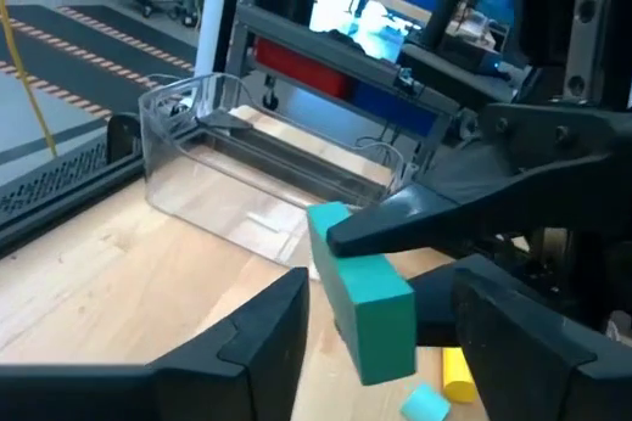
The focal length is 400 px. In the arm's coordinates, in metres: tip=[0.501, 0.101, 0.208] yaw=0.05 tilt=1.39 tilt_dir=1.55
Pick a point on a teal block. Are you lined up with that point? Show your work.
Teal block: pixel (364, 303)
Where the gripper would land, going straight down: (378, 291)
Offset right in the image ≈ -0.008 m
Offset up in the image ≈ -0.017 m
Image right, in the arm's axes = (cos(yaw), sin(yaw)) = (cos(0.05), sin(0.05)) = (0.999, 0.050)
Image up, in the arm's axes = (-sin(yaw), cos(yaw)) = (-0.050, 0.999)
Move = offset right * image right + offset up * image up = -0.008 * (0.999, 0.050) + (-0.017) * (-0.050, 0.999) = (-0.007, -0.017) m
Goal = tip + move = (0.501, 0.101) + (-0.007, -0.017) = (0.494, 0.084) m
Distance to move = sqrt((-0.007)^2 + (-0.017)^2) = 0.018 m
Lined up (within 0.02 m)? 0.018 < 0.02, so yes
